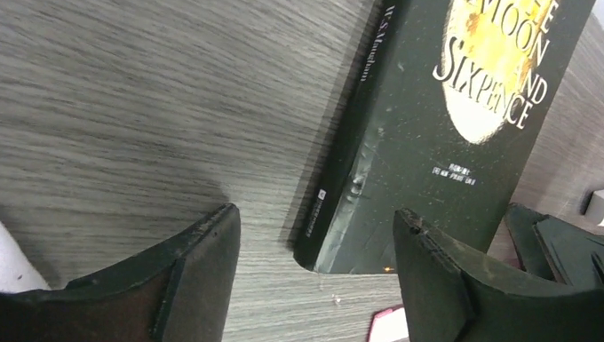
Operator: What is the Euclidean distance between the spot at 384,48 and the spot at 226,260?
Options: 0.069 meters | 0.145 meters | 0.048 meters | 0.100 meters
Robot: 0.100 meters
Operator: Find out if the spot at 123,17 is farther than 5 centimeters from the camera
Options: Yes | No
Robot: Yes
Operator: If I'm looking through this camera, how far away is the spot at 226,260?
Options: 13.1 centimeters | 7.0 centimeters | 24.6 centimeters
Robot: 13.1 centimeters
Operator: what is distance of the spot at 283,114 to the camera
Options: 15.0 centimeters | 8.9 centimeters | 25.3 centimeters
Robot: 15.0 centimeters
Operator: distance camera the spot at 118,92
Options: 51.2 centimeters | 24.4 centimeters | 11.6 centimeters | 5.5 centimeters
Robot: 11.6 centimeters
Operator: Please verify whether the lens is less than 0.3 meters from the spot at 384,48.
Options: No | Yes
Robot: Yes
